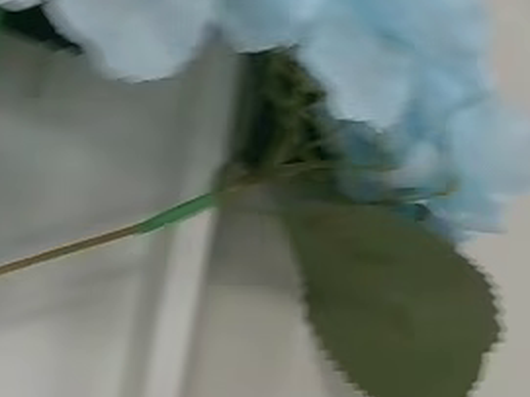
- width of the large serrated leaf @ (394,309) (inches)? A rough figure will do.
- 3 inches.
